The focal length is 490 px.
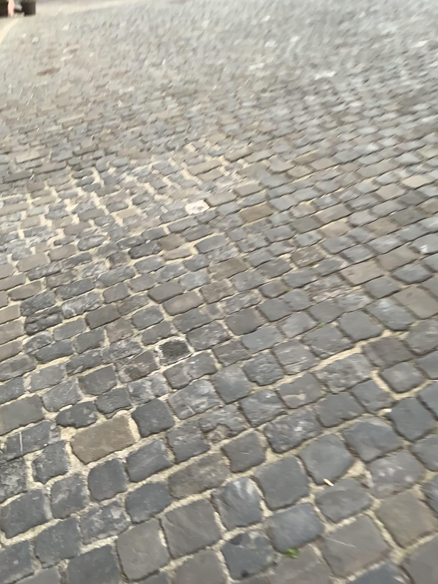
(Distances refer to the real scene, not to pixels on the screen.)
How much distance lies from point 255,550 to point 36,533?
0.63 meters

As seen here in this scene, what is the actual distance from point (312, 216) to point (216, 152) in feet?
3.84

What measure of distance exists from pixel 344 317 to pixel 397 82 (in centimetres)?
313

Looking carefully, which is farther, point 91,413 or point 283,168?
point 283,168

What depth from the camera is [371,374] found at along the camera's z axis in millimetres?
1697

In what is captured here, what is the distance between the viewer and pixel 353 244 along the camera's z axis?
2.32 m

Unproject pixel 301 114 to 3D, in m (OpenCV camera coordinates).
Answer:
(0.64, -1.39, 3.84)

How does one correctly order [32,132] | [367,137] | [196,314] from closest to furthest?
[196,314]
[367,137]
[32,132]

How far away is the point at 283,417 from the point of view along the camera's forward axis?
1.61 m

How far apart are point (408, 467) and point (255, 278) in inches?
41.6

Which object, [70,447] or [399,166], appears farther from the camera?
[399,166]

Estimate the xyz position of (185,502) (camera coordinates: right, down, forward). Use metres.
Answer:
(-0.10, 0.62, 1.42)

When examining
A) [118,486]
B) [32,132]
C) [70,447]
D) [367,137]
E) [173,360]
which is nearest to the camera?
[118,486]

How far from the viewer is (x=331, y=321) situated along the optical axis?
76.3 inches

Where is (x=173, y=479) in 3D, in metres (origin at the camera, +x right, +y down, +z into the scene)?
(-0.14, 0.58, 1.48)

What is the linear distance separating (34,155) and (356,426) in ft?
11.0

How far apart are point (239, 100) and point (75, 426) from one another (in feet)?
11.4

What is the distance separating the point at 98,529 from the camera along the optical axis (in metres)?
1.38

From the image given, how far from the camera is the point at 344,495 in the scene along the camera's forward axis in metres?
1.38

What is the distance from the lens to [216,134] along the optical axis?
3727 mm

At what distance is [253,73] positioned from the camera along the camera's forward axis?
4.98m

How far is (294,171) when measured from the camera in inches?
119
